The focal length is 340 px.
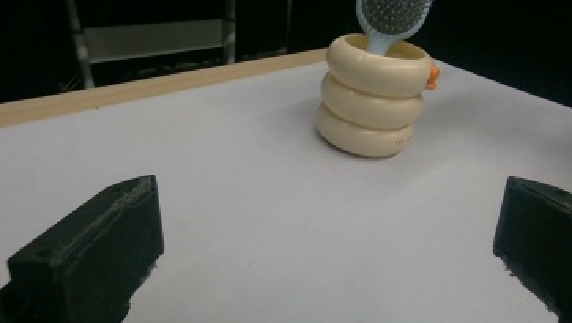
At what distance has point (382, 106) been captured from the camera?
1.000 ft

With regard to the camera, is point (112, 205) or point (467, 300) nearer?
point (112, 205)

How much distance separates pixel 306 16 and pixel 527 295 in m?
1.725

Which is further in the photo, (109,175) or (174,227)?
(109,175)

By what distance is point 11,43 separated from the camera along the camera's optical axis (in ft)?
3.772

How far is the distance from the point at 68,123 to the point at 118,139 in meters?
0.056

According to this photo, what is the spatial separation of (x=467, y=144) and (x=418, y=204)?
0.157 metres

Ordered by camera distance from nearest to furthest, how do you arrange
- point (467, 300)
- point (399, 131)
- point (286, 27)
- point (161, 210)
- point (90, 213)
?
point (90, 213) → point (467, 300) → point (161, 210) → point (399, 131) → point (286, 27)

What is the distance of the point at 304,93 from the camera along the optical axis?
1.501ft

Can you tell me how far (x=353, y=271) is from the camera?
0.738 feet

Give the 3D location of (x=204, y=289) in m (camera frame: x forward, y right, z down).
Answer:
(0.201, -0.048, 0.075)

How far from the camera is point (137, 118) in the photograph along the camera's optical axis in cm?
35.0

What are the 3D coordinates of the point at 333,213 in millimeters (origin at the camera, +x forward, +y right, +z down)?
(270, 38, 41)

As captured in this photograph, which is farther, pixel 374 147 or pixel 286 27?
pixel 286 27

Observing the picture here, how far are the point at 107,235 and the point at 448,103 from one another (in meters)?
0.529

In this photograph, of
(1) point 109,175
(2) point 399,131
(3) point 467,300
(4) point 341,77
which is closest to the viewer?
(3) point 467,300

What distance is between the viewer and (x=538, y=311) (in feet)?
0.708

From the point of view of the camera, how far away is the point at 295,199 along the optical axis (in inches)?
10.93

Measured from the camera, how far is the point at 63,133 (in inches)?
12.38

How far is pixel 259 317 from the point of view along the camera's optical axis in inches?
7.49

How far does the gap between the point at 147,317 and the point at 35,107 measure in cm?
31.8

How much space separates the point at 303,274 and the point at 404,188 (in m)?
0.143

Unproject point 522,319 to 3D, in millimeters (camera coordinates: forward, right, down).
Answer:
(209, 150, 100)
